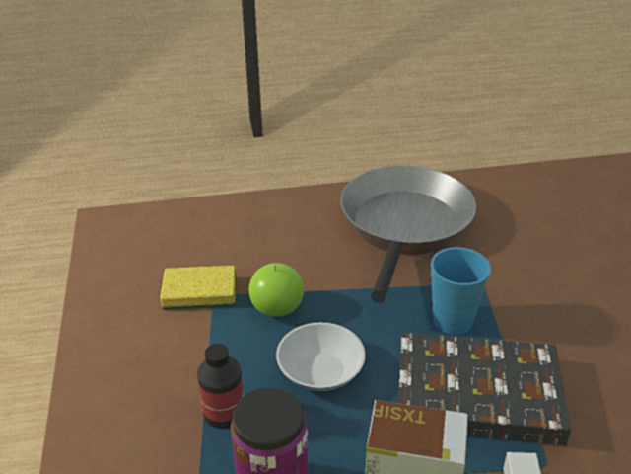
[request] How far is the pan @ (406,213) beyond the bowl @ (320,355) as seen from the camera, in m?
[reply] 0.282m
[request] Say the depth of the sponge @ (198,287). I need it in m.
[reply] 1.171m
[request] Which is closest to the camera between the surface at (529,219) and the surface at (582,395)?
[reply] The surface at (582,395)
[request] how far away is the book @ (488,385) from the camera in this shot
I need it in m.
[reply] 0.998m
